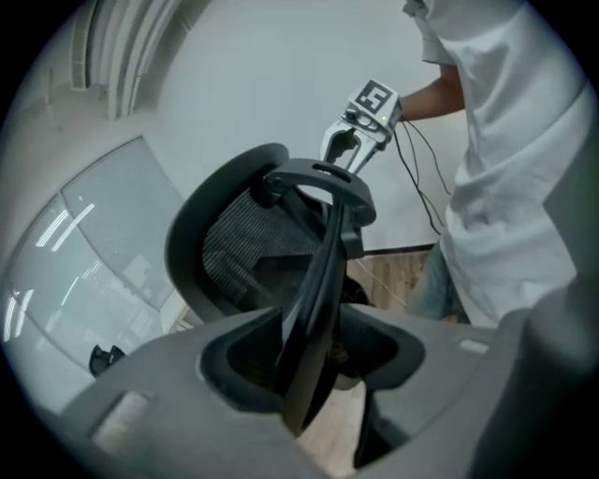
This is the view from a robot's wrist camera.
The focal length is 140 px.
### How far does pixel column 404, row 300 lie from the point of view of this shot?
0.796 m

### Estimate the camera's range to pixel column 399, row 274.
0.944 m

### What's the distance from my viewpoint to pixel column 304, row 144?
0.805 m

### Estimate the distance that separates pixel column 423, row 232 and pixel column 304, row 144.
1.082 m

